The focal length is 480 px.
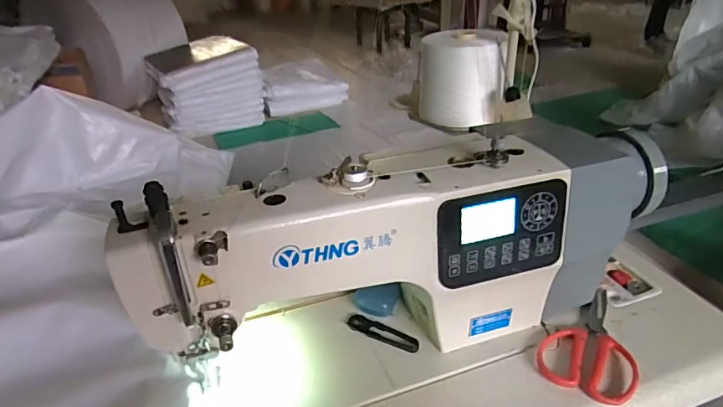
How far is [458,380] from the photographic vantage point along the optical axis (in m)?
0.54

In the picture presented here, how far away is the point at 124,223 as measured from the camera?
1.387 ft

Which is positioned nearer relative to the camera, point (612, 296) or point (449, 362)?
point (449, 362)

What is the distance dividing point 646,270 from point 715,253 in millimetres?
1429

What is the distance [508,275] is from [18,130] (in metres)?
1.03

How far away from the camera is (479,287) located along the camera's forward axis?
53.4cm

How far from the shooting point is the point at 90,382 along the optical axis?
1.760 feet

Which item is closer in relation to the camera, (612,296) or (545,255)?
(545,255)

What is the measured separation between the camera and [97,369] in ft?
1.81

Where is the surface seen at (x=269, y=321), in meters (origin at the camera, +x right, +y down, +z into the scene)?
(-0.122, 0.158, 0.636)

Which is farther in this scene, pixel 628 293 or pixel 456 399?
pixel 628 293

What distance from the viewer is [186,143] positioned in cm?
135.6

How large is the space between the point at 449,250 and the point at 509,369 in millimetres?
177

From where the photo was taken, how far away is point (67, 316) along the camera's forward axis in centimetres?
60.7

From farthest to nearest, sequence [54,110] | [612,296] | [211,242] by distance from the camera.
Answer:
[54,110] → [612,296] → [211,242]

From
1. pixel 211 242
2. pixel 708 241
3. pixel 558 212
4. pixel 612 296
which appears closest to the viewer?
pixel 211 242

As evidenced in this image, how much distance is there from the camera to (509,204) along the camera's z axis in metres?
0.49

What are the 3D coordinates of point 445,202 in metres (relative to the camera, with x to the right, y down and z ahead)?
(0.082, -0.001, 0.466)

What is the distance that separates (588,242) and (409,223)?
0.28 m

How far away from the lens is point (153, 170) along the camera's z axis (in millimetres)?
1256

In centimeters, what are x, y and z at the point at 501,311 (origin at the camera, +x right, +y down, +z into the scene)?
(16.9, 13.1, 57.6)

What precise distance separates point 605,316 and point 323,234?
41.1 centimetres

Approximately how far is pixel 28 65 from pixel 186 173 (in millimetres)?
1494
